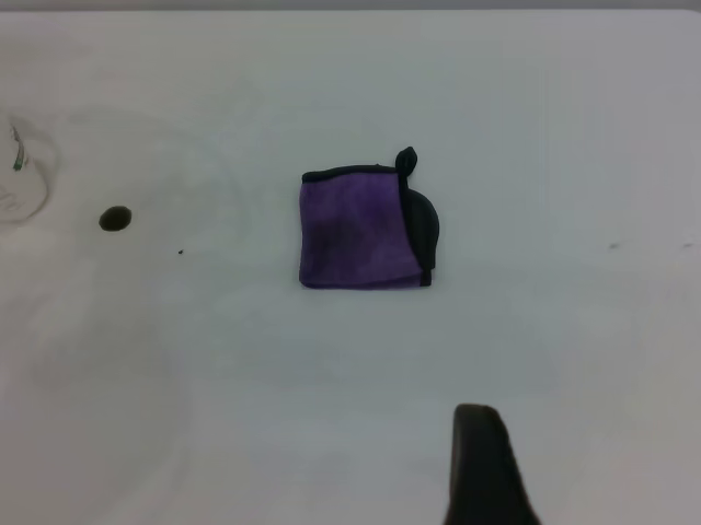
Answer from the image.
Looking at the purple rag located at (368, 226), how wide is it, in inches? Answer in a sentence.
The purple rag located at (368, 226) is roughly 4.7 inches across.
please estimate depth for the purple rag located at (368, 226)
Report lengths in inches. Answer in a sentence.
Seen from the camera, the purple rag located at (368, 226) lies at a depth of 22.8 inches.
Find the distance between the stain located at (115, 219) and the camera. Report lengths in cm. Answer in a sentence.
The distance between the lens and the stain located at (115, 219) is 60.8 centimeters.
